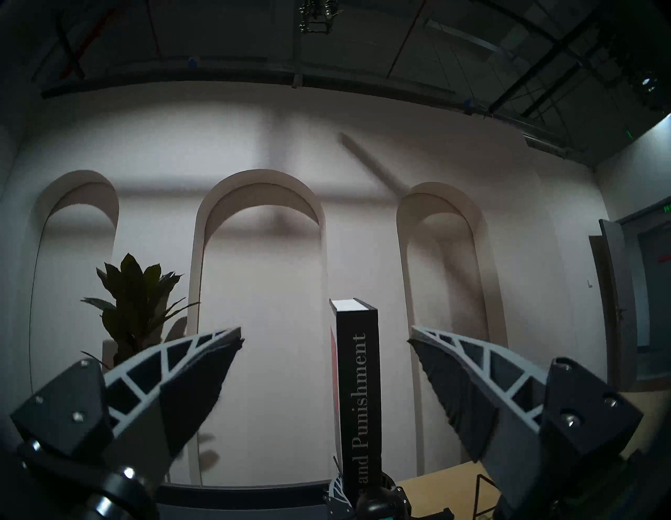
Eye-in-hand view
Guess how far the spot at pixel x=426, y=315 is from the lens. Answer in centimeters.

about 181.9 cm

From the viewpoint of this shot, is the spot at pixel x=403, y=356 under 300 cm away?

yep

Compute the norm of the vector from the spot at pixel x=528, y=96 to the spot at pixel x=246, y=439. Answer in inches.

about 204.6 in

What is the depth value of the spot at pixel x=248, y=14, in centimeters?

about 259.0 cm

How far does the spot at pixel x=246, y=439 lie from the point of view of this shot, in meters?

about 1.401 m

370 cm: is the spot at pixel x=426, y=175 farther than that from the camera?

nope

